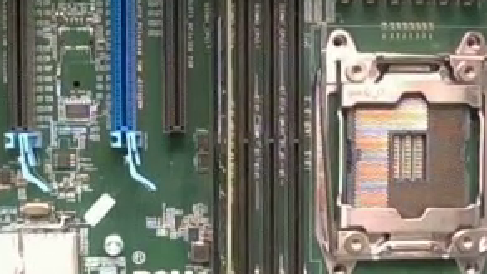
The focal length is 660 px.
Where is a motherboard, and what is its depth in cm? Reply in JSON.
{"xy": [243, 123], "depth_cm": 26.6}
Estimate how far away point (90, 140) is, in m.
0.266
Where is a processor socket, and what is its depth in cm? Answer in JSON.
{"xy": [406, 132], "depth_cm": 26.8}
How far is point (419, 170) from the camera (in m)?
0.270
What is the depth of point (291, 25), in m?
0.266
